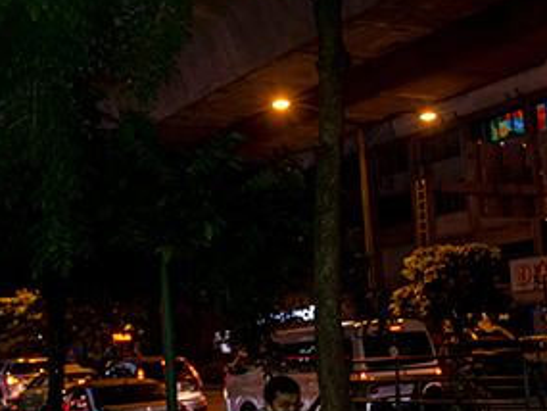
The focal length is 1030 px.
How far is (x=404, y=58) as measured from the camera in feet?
76.3

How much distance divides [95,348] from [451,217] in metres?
15.9

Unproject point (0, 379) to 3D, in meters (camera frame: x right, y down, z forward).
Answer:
(-9.12, 5.81, 33.99)

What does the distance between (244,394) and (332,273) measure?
12658 millimetres

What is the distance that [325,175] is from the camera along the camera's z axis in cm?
812

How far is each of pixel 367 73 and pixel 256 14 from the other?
13.8ft

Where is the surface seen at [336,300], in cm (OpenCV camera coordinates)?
(49, 74, 805)

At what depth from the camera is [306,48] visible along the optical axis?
20.7 meters

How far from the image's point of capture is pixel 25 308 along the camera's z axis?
30.6 meters

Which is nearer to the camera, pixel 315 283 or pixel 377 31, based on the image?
pixel 315 283

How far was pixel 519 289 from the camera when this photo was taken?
36.5 m

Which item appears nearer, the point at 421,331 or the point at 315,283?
the point at 315,283

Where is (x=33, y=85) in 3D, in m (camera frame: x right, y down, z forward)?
(-2.21, -1.11, 9.39)

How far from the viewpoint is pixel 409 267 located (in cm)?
3132

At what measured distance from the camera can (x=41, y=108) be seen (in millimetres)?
9357

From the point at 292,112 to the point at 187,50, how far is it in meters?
4.45

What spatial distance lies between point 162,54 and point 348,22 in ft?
31.3

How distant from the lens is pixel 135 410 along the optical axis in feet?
51.3

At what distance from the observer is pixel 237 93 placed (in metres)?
23.7

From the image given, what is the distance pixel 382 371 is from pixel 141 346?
88.6 feet
